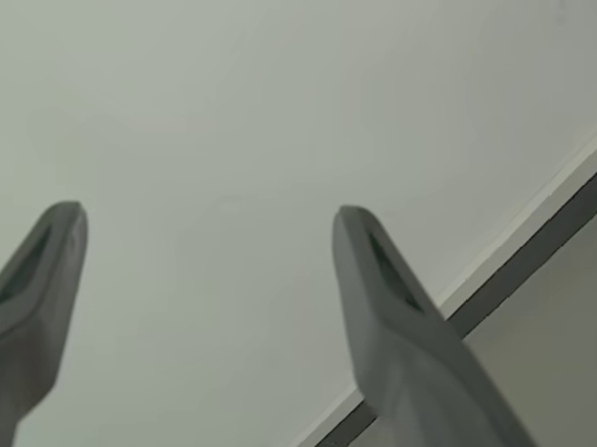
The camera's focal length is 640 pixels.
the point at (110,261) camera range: 76.4 cm
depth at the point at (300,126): 67.2 cm
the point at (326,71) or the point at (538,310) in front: the point at (326,71)
